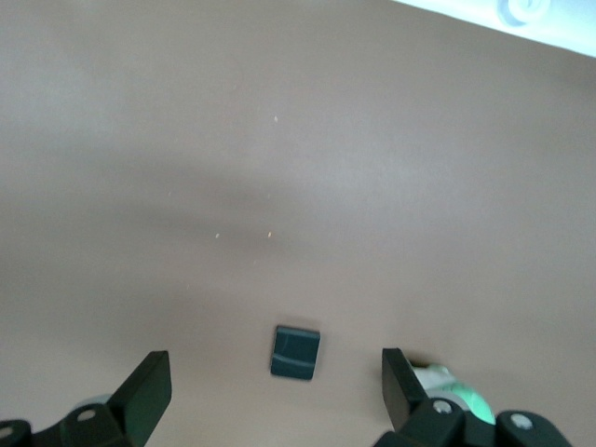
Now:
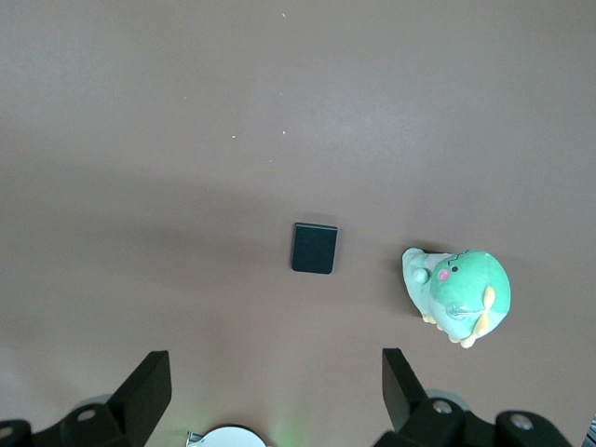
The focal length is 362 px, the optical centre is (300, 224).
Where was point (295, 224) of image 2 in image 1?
[277, 328]
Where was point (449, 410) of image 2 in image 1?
on the gripper
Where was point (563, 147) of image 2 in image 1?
[556, 262]
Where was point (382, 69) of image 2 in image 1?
[372, 177]
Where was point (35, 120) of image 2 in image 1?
[11, 209]
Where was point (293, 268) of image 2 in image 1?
[272, 373]
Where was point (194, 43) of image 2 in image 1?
[180, 141]
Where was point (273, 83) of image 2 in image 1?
[259, 185]
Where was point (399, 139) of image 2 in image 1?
[387, 247]
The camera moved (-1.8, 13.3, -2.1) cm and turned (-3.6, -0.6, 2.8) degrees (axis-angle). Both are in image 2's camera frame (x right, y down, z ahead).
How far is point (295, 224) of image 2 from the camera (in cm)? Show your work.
Same point in image 1: (277, 328)
Lens distortion: small
With the camera's turn undone = (277, 328) rotated by (3.6, 0.6, -2.8) degrees = (286, 305)
Parallax in y = 305 - 224 = 81 px
Pixels from centre = 305 - 224 = 81 px
Depth = (focal length * move down - pixels from centre * move ahead) / parallax = (362 * 13.3 - 81 * (-2.1)) / 81 = (4814.6 - (-170.1)) / 81 = 4984.7 / 81 = 61.5 cm
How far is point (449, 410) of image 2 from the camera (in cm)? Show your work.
Same point in image 1: it moves with the camera, so can't triangulate
Depth ≈ 10.2 cm
